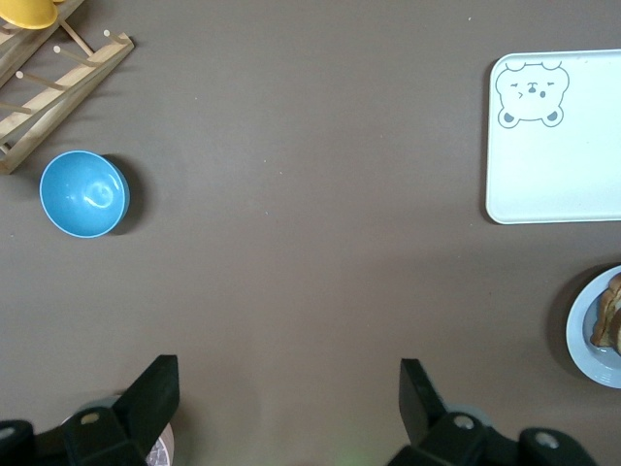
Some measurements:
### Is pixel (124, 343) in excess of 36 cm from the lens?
Yes

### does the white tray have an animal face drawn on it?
yes, there's a bear-like face drawn in one corner of the tray.

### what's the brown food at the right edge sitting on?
the brown food is on a round plate.

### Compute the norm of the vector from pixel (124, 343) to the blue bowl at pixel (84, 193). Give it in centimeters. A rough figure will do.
About 27 cm

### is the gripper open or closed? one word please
open

